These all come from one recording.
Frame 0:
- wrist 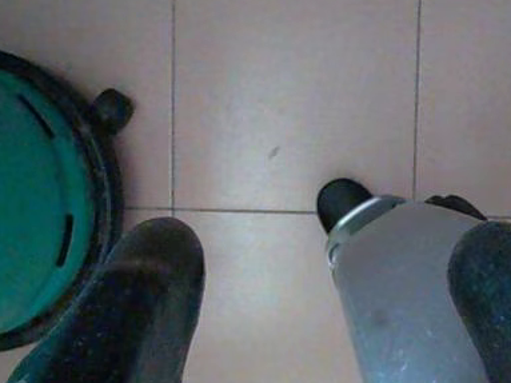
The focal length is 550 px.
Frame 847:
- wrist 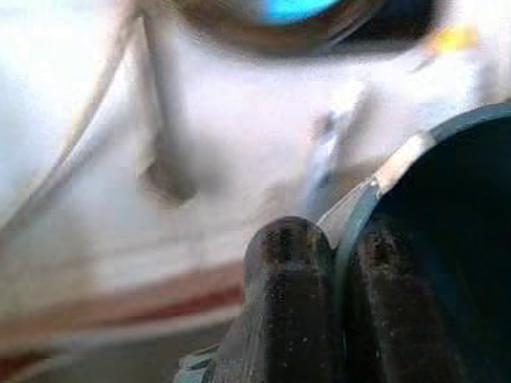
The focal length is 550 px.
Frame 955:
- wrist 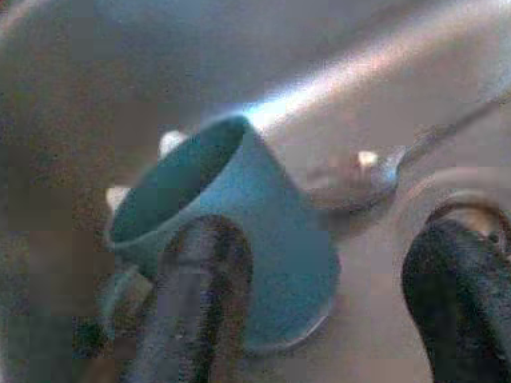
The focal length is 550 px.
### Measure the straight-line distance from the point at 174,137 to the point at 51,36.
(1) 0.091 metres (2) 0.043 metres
1

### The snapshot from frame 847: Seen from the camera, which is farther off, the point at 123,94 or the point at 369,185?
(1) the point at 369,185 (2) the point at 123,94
2

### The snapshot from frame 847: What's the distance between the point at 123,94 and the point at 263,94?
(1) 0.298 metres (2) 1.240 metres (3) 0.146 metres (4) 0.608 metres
3

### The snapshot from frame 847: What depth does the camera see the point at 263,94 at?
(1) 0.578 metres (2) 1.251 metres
1

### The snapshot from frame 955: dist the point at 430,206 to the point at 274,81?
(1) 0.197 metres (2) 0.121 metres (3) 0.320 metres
2

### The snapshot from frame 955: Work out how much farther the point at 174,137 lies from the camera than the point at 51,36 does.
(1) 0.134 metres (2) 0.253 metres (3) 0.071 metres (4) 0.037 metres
3

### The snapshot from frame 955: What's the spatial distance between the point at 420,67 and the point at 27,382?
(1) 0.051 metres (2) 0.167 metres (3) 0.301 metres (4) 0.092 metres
3

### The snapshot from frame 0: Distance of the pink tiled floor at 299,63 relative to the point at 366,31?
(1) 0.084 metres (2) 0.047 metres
1

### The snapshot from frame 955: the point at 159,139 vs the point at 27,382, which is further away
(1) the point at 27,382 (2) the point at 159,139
2

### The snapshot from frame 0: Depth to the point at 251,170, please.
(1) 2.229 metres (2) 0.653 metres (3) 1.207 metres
2

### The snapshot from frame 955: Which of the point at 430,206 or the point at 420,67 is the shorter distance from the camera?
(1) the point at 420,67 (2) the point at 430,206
2

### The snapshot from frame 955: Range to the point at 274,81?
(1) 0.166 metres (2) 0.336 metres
2

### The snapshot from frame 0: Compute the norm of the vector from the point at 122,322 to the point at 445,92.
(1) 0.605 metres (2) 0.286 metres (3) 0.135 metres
1

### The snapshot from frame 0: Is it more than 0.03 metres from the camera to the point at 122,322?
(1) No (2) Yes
2

